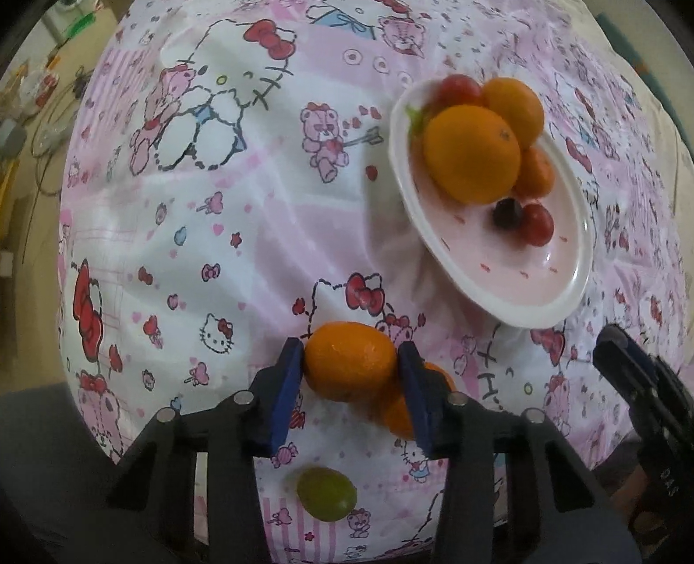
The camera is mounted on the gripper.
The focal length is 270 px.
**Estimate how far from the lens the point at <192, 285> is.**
11.2 cm

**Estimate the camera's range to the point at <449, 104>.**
14.4 cm

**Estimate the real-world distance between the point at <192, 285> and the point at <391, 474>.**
15.3 cm

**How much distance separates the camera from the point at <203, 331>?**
11.5 cm

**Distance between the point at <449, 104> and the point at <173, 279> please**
19.6 cm

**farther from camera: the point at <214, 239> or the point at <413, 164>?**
the point at <413, 164>

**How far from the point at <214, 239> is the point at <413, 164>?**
11.8 cm

